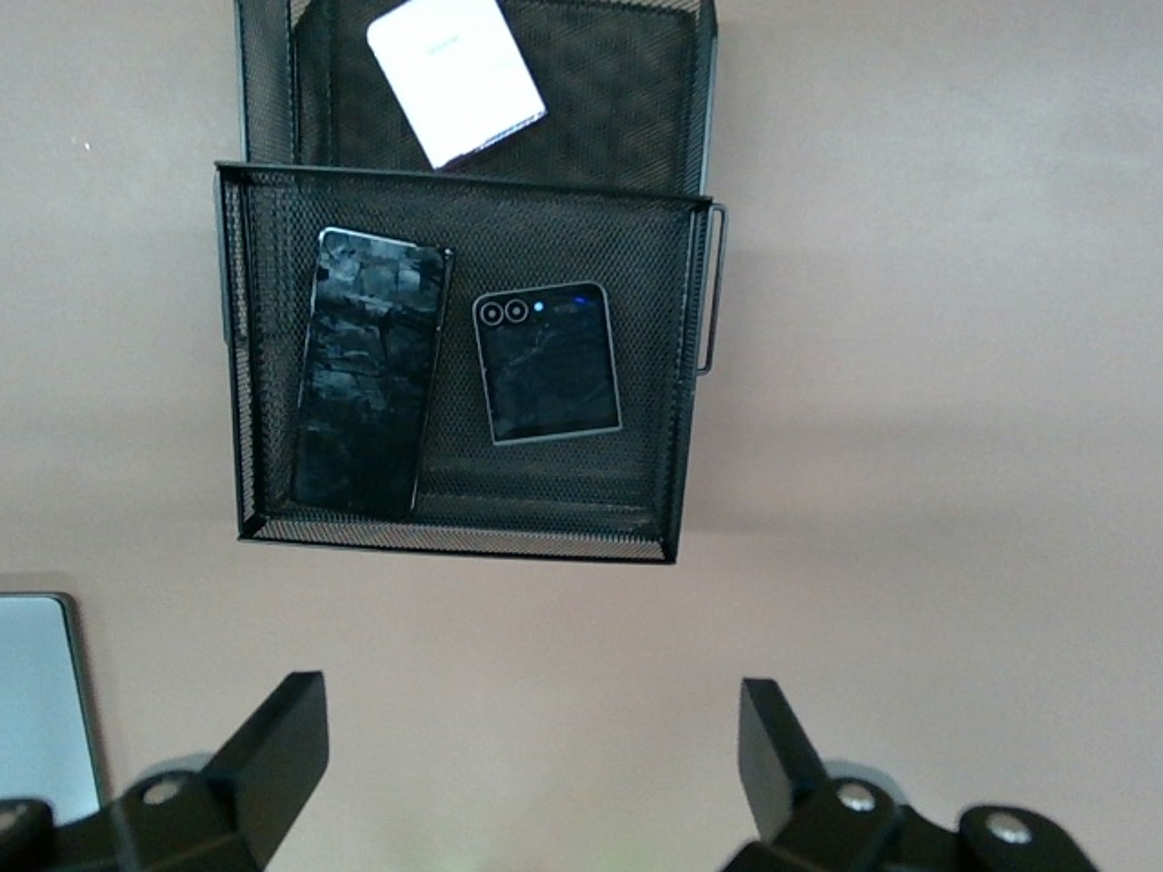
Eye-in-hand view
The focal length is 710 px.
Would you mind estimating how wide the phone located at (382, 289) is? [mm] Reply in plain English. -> The width of the phone located at (382, 289) is 72 mm.
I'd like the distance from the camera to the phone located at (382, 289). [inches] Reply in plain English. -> Relative to the camera, the phone located at (382, 289) sits at a depth of 15.1 in.
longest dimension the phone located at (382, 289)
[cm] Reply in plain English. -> Judging from the image, the phone located at (382, 289) is about 15.7 cm long.
